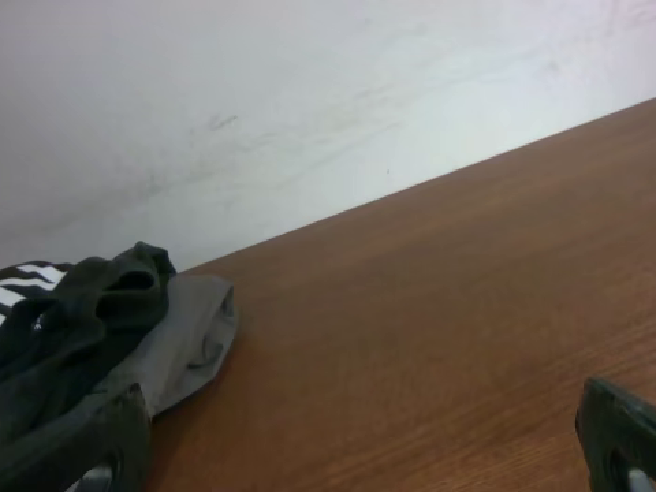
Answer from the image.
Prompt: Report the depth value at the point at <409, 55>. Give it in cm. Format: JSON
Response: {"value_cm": 56.0}

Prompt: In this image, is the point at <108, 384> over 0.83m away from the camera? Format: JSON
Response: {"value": false}

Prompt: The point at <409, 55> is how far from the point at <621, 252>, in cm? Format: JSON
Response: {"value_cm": 35.1}

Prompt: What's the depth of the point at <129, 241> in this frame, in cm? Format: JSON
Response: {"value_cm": 61.7}

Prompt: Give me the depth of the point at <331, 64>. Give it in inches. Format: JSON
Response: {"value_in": 21.8}

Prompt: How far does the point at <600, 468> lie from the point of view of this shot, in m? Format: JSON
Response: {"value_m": 0.083}

